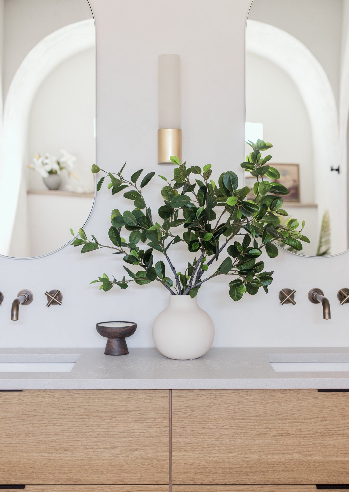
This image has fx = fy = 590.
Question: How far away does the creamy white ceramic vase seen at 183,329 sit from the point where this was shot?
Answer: 198.8 centimetres, roughly.

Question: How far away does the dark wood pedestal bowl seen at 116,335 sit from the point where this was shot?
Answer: 206.6 centimetres, roughly.

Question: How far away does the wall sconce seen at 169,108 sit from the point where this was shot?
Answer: 216.8 centimetres, roughly.

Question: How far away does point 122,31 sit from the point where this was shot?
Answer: 223.2 centimetres, roughly.

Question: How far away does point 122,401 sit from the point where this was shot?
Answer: 183.6 centimetres, roughly.

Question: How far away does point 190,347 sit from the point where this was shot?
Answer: 199.0 centimetres, roughly.

